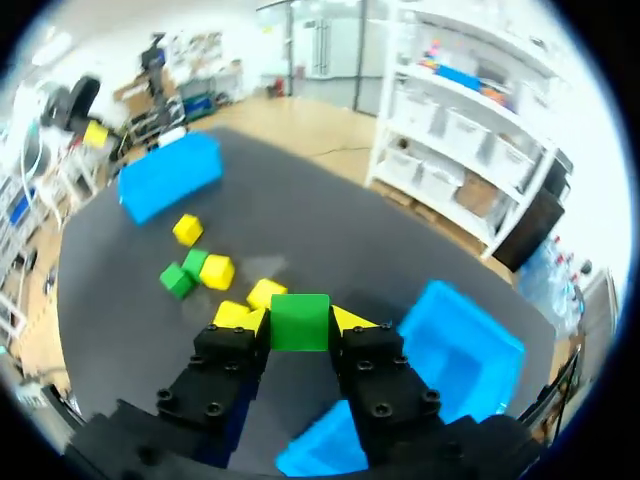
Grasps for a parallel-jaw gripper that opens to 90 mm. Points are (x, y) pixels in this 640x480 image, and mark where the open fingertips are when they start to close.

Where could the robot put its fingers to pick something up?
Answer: [[198, 294], [221, 253]]

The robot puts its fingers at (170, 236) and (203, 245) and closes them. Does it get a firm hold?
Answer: Yes

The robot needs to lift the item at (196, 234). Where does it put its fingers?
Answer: [[176, 250], [203, 219]]

